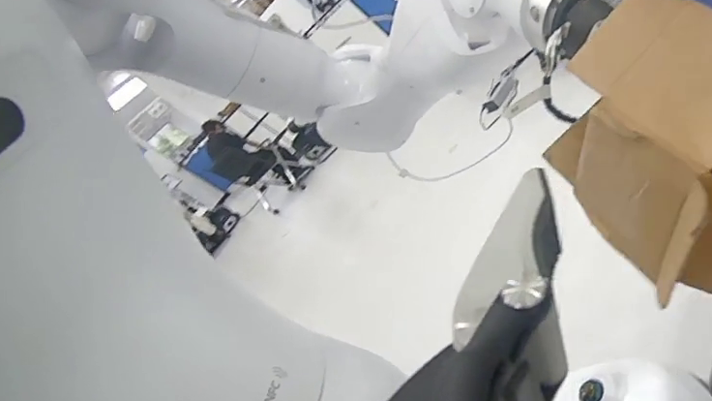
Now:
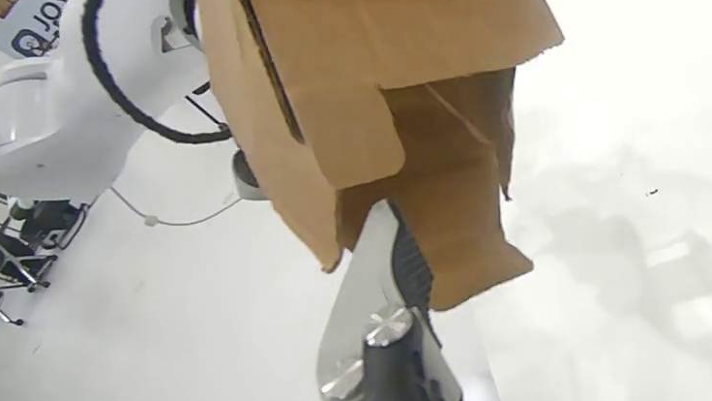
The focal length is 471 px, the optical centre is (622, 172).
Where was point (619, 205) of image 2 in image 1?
out of view
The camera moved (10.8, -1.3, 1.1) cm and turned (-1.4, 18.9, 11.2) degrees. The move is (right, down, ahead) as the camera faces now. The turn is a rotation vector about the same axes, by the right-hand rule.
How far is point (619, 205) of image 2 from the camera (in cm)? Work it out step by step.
In image 1: out of view, so can't triangulate
Estimated depth: about 43.0 cm
